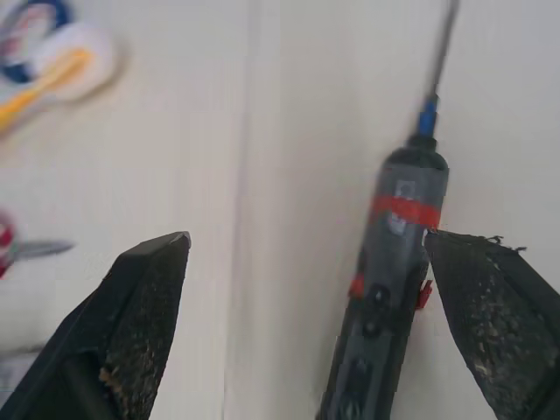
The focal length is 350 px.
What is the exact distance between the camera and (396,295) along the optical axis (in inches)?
5.73

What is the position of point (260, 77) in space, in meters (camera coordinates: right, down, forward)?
(-0.016, -0.094, 0.236)

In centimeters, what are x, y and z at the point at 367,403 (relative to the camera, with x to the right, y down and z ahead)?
(3.4, 7.7, 13.9)

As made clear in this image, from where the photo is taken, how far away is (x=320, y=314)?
17.9 centimetres

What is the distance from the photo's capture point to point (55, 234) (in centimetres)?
27.9

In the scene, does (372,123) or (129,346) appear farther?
(372,123)

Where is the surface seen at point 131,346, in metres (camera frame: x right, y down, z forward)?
(-0.028, 0.025, 0.064)

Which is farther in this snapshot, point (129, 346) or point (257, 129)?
point (257, 129)

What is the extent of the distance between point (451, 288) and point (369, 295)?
66 mm

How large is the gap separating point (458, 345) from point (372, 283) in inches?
2.66

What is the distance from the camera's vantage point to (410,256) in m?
0.147

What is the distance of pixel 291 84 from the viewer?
8.84 inches

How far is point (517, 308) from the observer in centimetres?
6.5

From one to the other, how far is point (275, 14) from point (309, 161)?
4.79 inches

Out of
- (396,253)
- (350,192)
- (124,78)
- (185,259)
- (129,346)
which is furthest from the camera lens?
(124,78)

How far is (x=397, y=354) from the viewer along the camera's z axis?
141 mm

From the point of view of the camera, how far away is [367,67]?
0.205 meters

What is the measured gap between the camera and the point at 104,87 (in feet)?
0.976

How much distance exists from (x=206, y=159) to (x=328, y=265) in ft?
0.370

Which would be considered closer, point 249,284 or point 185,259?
point 185,259

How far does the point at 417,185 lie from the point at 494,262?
0.271 feet

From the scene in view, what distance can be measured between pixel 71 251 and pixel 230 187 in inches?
5.75

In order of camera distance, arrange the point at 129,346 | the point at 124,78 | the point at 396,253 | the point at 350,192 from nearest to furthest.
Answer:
the point at 129,346
the point at 396,253
the point at 350,192
the point at 124,78
